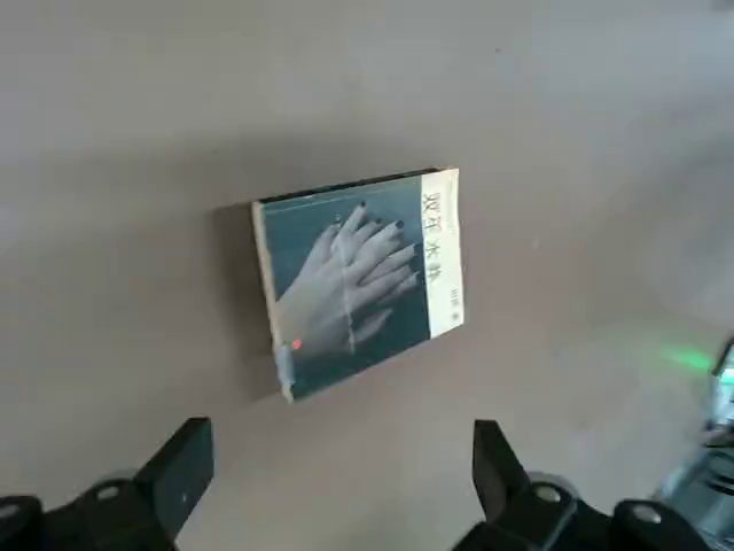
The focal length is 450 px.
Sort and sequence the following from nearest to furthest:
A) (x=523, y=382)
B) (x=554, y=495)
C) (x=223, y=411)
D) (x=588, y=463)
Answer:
(x=554, y=495), (x=223, y=411), (x=523, y=382), (x=588, y=463)

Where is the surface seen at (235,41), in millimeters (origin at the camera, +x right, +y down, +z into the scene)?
(-94, -170, 312)

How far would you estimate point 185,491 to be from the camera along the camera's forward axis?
0.400 ft

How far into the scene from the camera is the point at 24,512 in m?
0.091

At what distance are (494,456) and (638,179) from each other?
665mm

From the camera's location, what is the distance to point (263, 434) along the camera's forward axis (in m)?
0.396

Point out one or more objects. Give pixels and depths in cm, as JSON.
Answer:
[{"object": "book", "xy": [357, 280], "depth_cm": 38.2}]

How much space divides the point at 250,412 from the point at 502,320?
0.316m

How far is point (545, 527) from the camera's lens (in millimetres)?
85

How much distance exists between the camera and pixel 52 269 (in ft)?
0.930

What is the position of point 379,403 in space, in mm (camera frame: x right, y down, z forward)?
(10, 126, 463)

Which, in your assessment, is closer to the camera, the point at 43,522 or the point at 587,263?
the point at 43,522

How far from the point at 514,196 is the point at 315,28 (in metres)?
0.281

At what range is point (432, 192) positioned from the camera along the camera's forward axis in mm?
417

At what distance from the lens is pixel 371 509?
48.9cm

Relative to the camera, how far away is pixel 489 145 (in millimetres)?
466

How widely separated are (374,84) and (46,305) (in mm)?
297

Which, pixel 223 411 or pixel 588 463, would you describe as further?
pixel 588 463
